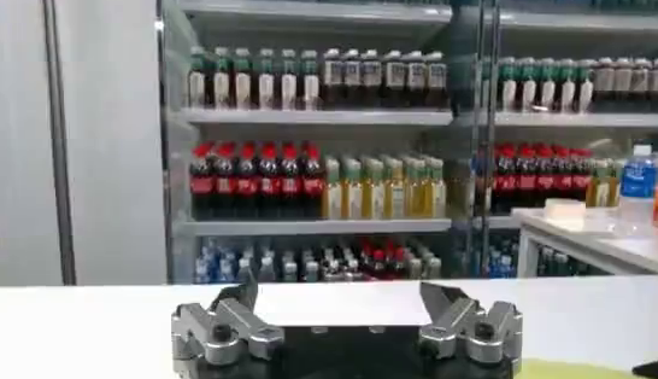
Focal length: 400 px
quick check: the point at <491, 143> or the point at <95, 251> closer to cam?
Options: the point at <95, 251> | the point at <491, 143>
the point at <491, 143>
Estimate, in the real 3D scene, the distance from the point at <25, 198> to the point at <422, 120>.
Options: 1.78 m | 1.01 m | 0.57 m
1.78 m
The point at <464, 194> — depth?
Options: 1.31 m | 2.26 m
1.31 m
